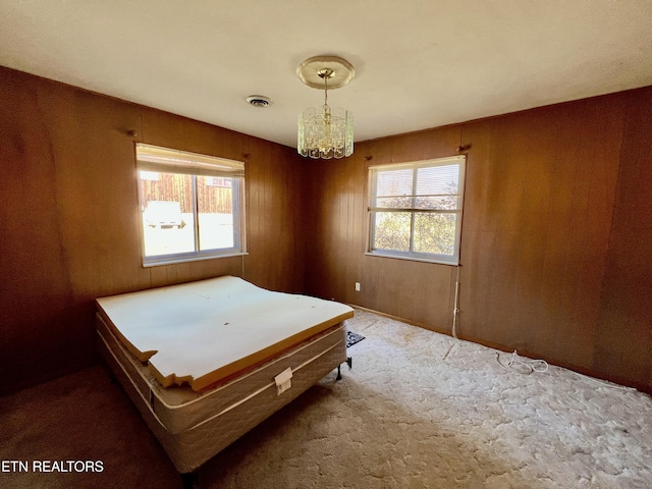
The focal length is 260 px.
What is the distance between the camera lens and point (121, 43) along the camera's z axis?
1.54m

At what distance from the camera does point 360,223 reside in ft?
12.0

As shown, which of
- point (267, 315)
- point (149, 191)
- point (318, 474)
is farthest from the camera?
point (149, 191)

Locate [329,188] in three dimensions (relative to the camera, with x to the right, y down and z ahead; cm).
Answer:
(5, -85, 393)

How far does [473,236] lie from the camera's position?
279 centimetres

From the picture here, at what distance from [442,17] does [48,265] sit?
10.5ft

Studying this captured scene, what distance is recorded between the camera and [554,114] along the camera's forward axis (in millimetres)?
2297

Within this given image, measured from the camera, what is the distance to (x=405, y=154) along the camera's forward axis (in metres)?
3.18

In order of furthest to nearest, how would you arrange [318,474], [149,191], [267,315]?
[149,191] > [267,315] > [318,474]

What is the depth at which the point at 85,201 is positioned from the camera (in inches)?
86.8

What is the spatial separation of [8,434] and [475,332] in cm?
382

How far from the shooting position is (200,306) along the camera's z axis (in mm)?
2236

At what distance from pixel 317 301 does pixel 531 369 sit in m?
2.05

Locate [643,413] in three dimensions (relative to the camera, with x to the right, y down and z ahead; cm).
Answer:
(228, 121, 184)

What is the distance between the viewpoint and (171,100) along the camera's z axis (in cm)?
235

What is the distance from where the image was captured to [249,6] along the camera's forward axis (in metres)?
1.26

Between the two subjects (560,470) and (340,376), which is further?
(340,376)

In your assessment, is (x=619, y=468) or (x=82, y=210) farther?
(x=82, y=210)

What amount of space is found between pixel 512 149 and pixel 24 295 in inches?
173

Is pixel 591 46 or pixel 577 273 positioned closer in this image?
pixel 591 46

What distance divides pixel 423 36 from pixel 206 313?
7.87 feet

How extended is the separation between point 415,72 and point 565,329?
2.58 meters

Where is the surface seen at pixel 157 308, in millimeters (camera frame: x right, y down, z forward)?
(-1413, 533, 2143)
